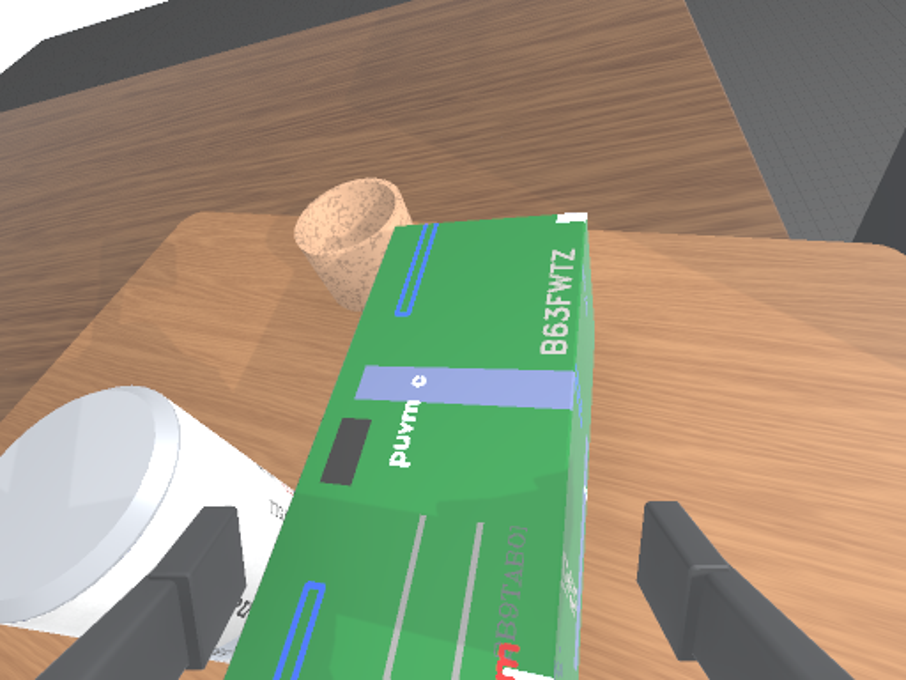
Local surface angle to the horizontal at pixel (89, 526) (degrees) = 0
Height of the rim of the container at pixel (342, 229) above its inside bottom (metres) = 0.048
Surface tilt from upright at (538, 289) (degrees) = 90
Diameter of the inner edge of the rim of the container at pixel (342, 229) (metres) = 0.061
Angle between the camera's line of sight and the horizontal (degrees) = 50
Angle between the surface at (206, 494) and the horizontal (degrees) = 90
